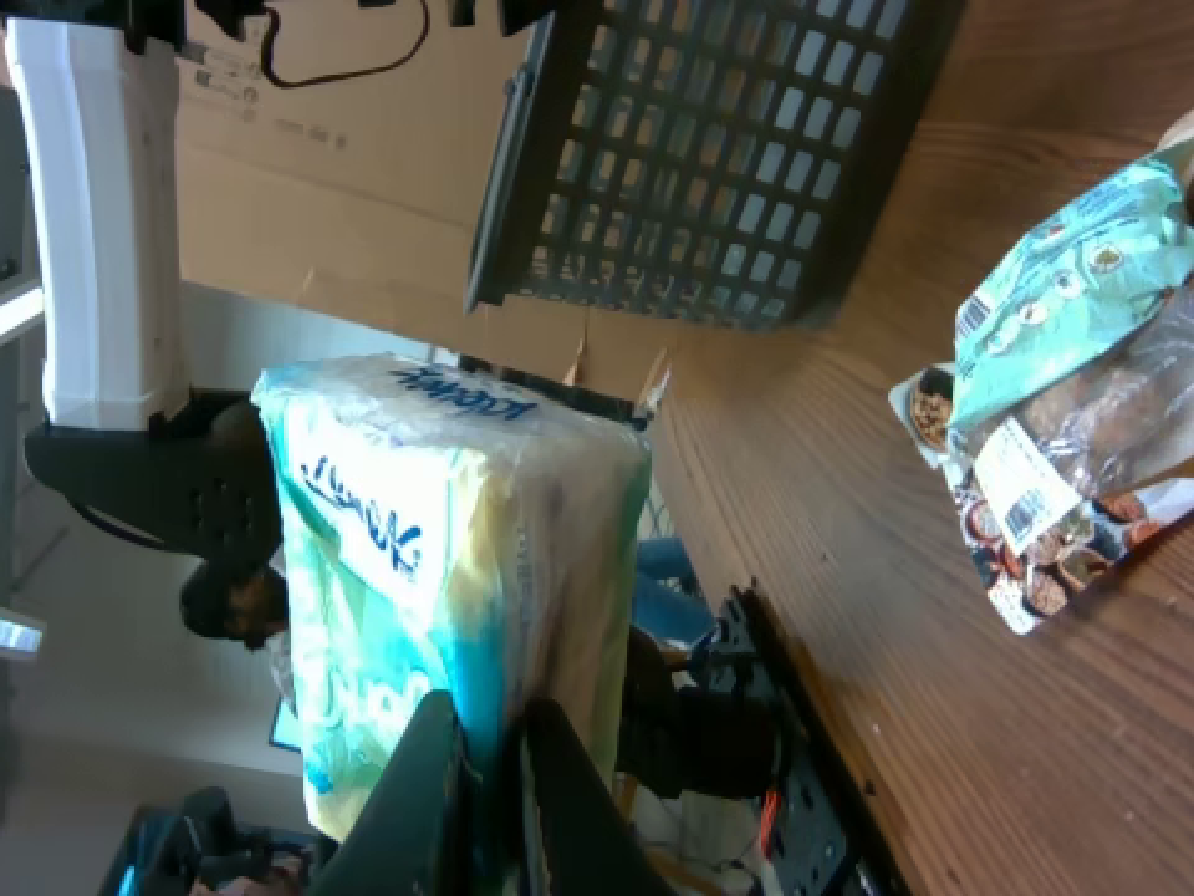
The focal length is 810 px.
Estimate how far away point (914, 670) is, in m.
0.44
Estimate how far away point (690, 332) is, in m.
0.96
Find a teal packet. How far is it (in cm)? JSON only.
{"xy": [1083, 282], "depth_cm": 30.9}
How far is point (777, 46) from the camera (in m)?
0.53
